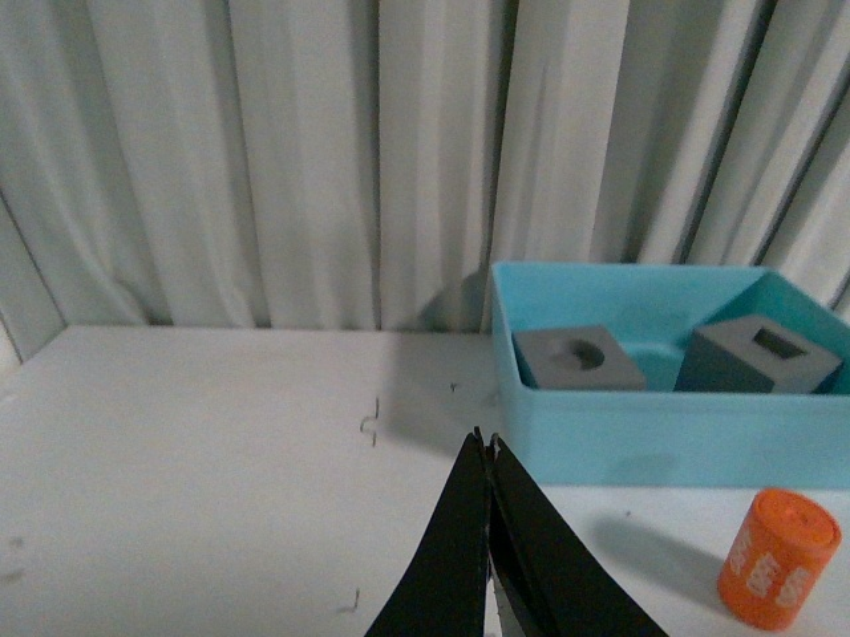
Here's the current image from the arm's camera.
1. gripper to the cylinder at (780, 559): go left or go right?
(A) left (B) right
B
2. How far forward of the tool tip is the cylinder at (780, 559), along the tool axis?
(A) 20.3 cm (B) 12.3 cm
B
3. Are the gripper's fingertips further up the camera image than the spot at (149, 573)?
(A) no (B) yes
B
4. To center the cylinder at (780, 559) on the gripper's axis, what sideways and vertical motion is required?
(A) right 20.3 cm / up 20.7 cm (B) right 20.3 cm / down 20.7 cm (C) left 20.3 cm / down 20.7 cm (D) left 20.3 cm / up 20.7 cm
B
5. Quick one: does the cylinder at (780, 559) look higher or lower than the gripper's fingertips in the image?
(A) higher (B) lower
B
